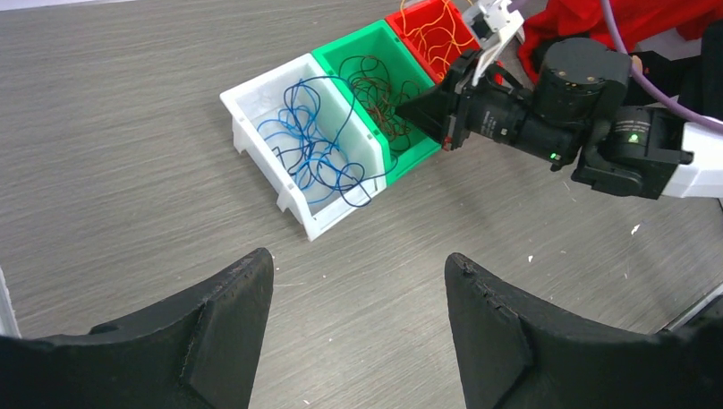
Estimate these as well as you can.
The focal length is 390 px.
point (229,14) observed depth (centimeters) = 52.8
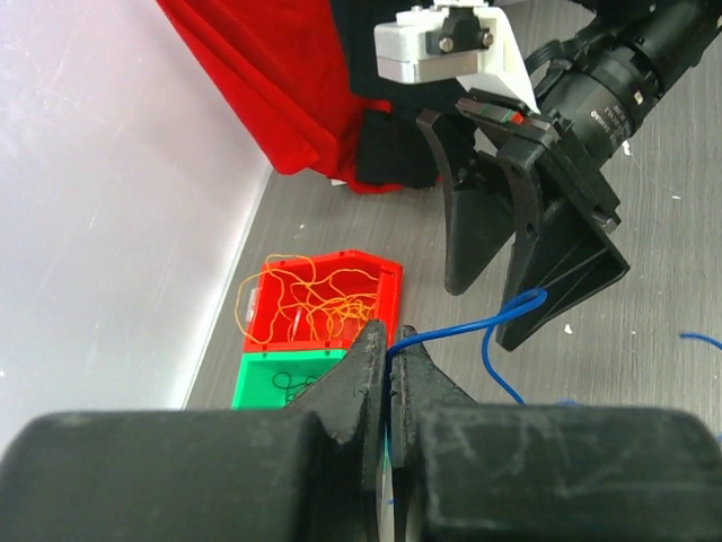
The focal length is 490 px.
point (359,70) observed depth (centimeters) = 41.2
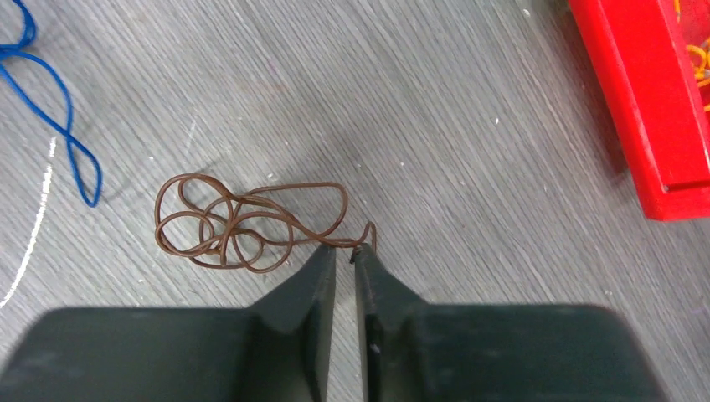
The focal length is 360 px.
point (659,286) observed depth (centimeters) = 20.5
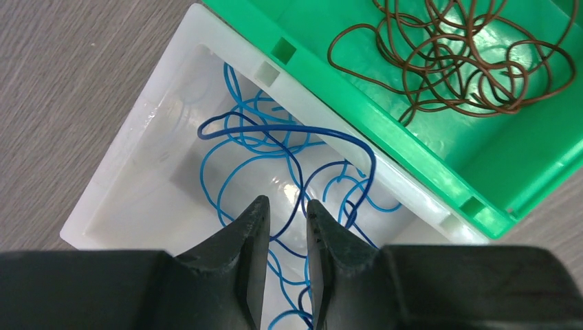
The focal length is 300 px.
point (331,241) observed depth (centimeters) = 8.7
